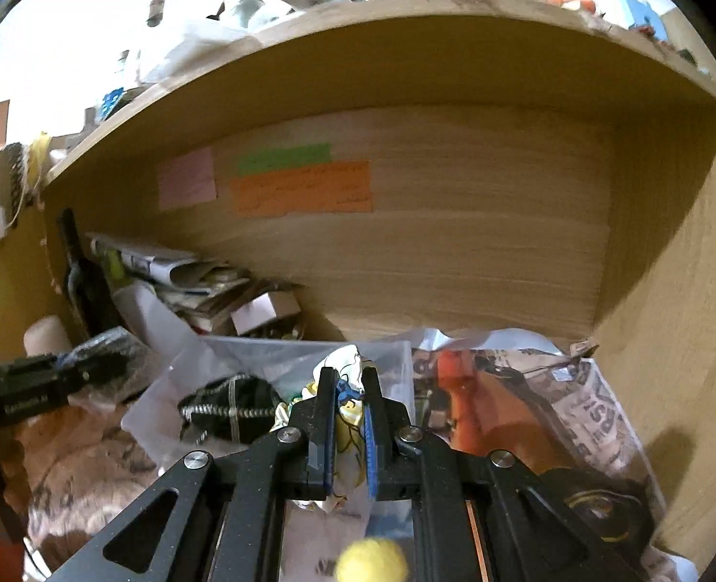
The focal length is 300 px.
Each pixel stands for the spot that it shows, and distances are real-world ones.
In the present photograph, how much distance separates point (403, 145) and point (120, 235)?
520mm

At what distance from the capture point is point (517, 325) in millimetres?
357

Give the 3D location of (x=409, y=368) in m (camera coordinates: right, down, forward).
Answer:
(0.048, 0.070, 0.262)

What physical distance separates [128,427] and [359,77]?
0.356 metres

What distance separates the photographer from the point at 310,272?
0.413 metres

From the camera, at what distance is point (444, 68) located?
0.550ft

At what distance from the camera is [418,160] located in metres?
0.316

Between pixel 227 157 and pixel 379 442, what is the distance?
42.9 cm

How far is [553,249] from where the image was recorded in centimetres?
30.6

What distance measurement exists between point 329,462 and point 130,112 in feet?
0.858

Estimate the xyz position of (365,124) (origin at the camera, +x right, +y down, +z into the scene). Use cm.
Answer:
(1.1, -19.8, 31.4)

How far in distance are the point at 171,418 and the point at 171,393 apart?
2.8 cm

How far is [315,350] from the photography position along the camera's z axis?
12.40 inches

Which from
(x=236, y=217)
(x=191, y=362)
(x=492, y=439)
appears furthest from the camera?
(x=236, y=217)

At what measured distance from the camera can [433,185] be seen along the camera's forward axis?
32.4 cm

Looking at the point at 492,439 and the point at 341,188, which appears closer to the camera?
the point at 492,439

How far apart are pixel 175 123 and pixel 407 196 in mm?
270

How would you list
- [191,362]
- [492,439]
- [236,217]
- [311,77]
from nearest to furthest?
1. [311,77]
2. [492,439]
3. [191,362]
4. [236,217]

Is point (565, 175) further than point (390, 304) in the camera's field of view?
No

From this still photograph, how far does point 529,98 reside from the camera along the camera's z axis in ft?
0.700

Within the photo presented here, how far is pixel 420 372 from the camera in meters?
0.380

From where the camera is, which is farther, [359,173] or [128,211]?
[128,211]

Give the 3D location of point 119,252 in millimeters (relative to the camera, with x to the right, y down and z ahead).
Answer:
(-342, -61, 323)
